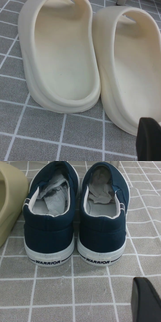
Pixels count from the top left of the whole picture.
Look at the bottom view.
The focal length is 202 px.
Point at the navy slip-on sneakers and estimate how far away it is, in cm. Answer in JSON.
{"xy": [48, 234], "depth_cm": 23.8}
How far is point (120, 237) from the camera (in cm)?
25.7
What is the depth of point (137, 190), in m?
0.442
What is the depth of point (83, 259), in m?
0.286
